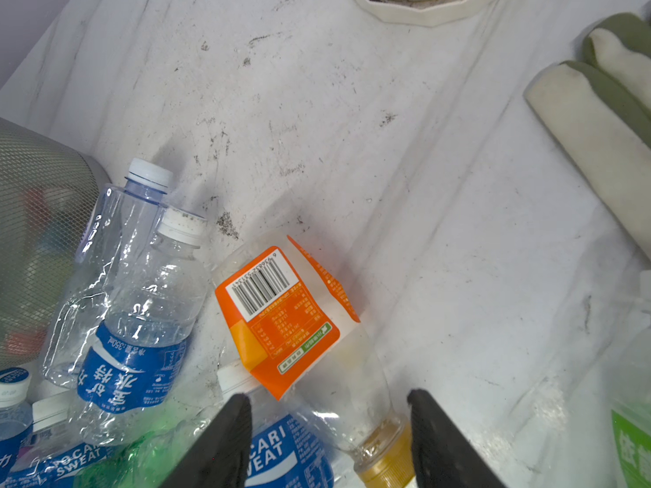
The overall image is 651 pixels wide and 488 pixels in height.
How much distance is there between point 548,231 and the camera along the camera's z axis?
17.8 centimetres

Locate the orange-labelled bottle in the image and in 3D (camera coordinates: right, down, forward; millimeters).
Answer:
(289, 314), at (-22, 39, 178)

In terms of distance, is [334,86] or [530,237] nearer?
[530,237]

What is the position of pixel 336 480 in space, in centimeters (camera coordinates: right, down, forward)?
(0.7, 15.0, 20.4)

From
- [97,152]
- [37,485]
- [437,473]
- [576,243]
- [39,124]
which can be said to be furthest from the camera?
[39,124]

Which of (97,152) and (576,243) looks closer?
(576,243)

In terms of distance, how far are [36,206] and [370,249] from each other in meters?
0.273

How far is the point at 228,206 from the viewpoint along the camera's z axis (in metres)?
0.259

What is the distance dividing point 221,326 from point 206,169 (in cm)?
13.3

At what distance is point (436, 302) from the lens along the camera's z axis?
19.5 centimetres

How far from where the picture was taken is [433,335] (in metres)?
0.193

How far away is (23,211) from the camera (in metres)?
0.235

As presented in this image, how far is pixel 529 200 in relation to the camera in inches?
7.18

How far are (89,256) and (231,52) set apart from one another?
20.8 cm

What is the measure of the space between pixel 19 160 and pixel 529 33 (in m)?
0.390

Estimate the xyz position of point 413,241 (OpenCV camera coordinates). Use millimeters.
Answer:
(60, -2, 203)

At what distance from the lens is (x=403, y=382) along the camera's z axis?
0.197 m

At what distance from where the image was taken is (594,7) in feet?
0.590
